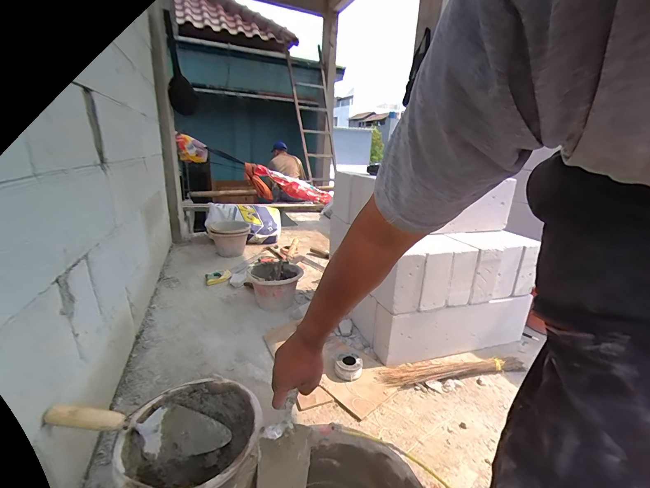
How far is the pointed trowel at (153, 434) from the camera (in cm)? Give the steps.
Opposite edges: (43, 422), (222, 423)
Physical size ≈ 34.5 cm
Size in the image = √((222 - 43)² + (423 - 422)²) = 179 px
Focal length ≈ 300 px
Distance = focal length · physical size / size in the image = 300 · 34.5 / 179 = 57.8 cm
